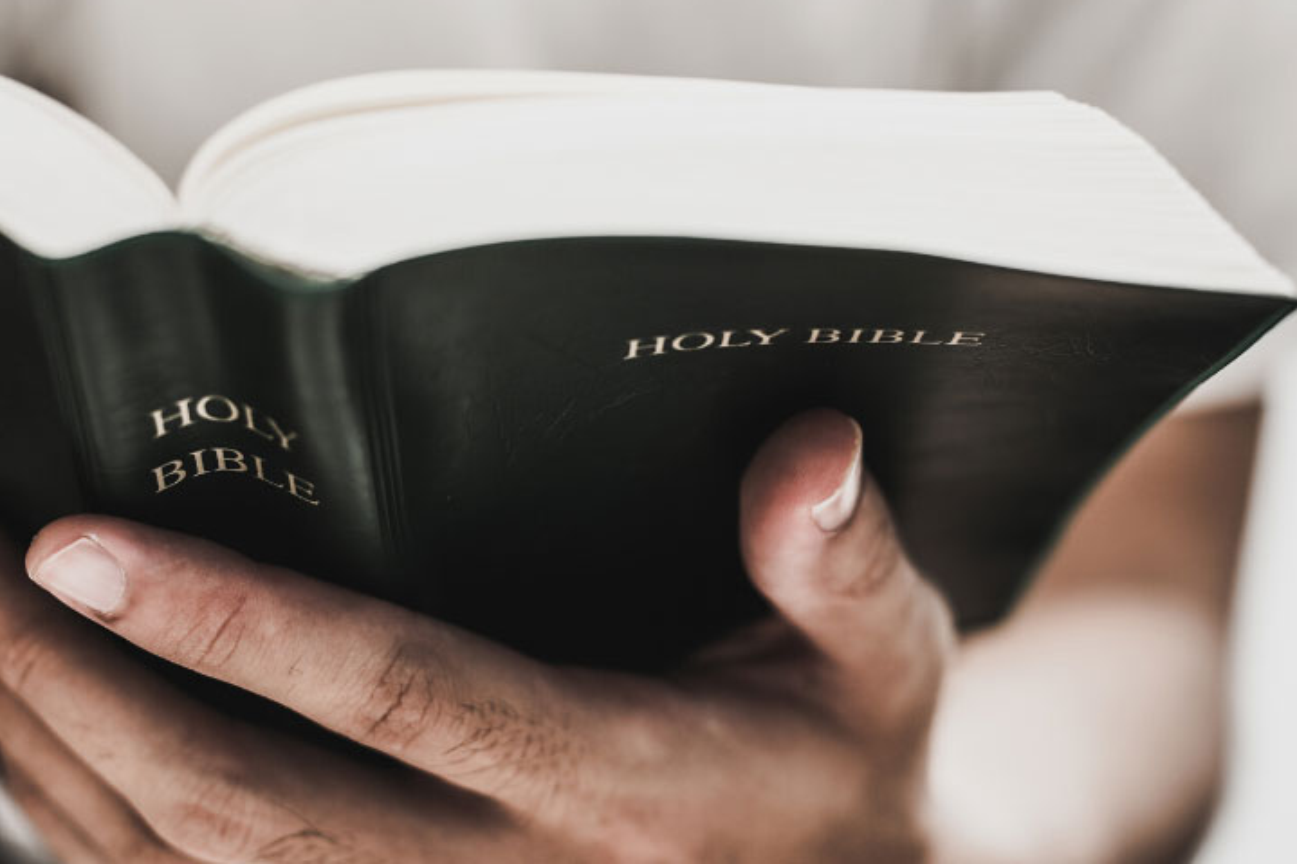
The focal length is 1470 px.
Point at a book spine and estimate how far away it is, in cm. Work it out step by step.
Position in the image: (219, 403)
Endpoints: (38, 262), (395, 572)
Span in pixels = √((395 − 38)² + (572 − 262)²) = 473 px
True span ≈ 5.8 cm
Depth = focal length × true span ÷ span in pixels = 1470 × 5.8 ÷ 473 = 18.0 cm
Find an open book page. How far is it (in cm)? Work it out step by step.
Position in the image: (706, 172)
Endpoints: (201, 154), (1283, 280)
Span in pixels = √((1283 − 201)² + (280 − 154)²) = 1089 px
True span ≈ 12.5 cm
Depth = focal length × true span ÷ span in pixels = 1470 × 12.5 ÷ 1089 = 16.9 cm
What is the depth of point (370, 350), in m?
0.172
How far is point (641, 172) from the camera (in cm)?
16.9
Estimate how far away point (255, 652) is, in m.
0.188
